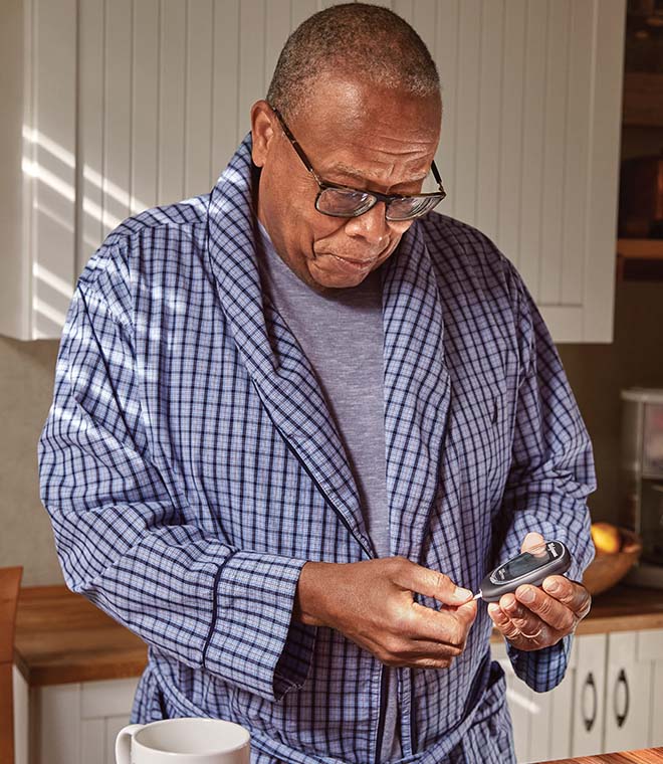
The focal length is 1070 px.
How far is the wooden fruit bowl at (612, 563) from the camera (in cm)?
211.3
